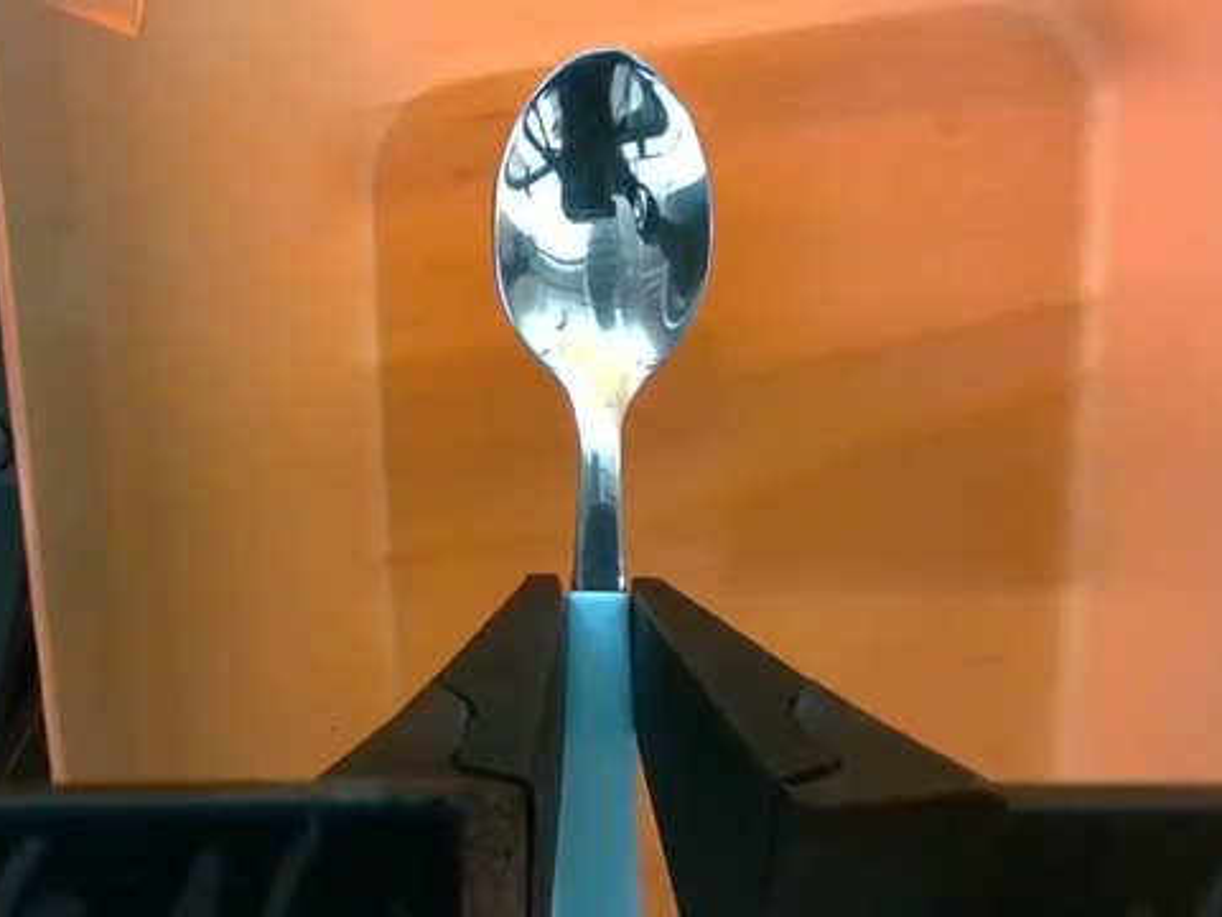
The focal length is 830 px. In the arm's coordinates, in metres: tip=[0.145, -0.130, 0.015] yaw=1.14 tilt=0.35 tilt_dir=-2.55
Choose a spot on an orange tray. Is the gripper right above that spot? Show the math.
Orange tray: at (849, 383)
Spot straight below the gripper: (638, 548)
Error right in the picture: about 0.032 m
Error up in the picture: about 0.028 m
Picture right, in the arm's axes = (cos(yaw), sin(yaw)) = (cos(1.14), sin(1.14)) = (0.418, 0.909)
Picture up, in the arm's axes = (-sin(yaw), cos(yaw)) = (-0.909, 0.418)
Move = error right * picture right + error up * picture up = 0.032 * (0.418, 0.909) + 0.028 * (-0.909, 0.418) = (-0.012, 0.041) m
New position = tip + move = (0.145, -0.130) + (-0.012, 0.041) = (0.133, -0.089) m
Length of the move = sqrt((-0.012)^2 + 0.041^2) = 0.043 m
Lined up (within 0.02 m)? 0.043 >= 0.02, so no
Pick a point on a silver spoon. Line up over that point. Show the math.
Silver spoon: at (602, 177)
Spot straight below the gripper: (638, 548)
Error right in the picture: about 0.001 m
Error up in the picture: about 0.055 m
Picture right, in the arm's axes = (cos(yaw), sin(yaw)) = (cos(1.14), sin(1.14)) = (0.418, 0.909)
Picture up, in the arm's axes = (-sin(yaw), cos(yaw)) = (-0.909, 0.418)
Move = error right * picture right + error up * picture up = 0.001 * (0.418, 0.909) + 0.055 * (-0.909, 0.418) = (-0.050, 0.024) m
New position = tip + move = (0.145, -0.130) + (-0.050, 0.024) = (0.095, -0.106) m
Length of the move = sqrt((-0.050)^2 + 0.024^2) = 0.055 m
Lined up to begin with (within 0.02 m)? 0.055 >= 0.02, so no
